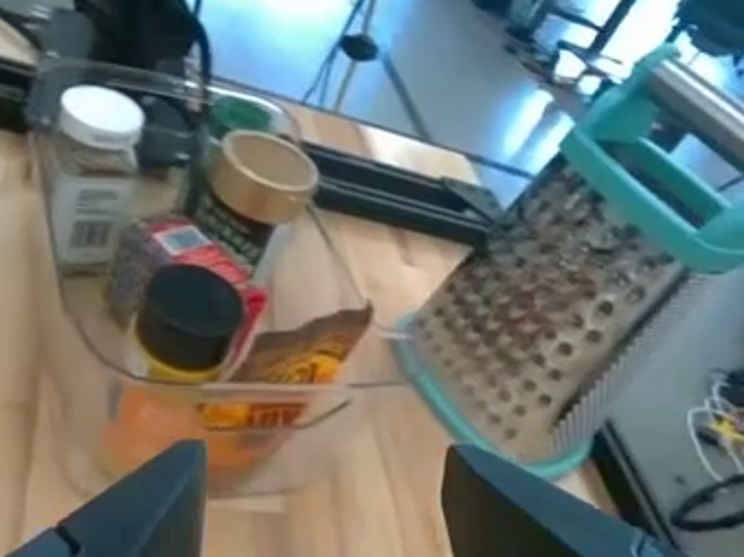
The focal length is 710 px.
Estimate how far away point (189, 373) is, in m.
0.31
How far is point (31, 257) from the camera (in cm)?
45.2
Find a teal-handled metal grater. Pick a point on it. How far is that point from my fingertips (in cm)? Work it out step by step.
Where the fingertips would meet: pixel (342, 467), depth ≈ 10.9 cm
Teal-handled metal grater: pixel (545, 319), depth ≈ 43.2 cm
Ahead = object depth - fingertip depth = 43.2 - 10.9 = 32.3 cm
Right of the fingertips ≈ 15.5 cm
Down from the fingertips ≈ -3.5 cm
Straight-line distance = √(ahead² + right² + down²) = √(32.3² + 15.5² + (-3.5)²) = 36.0 cm
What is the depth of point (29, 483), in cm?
34.6
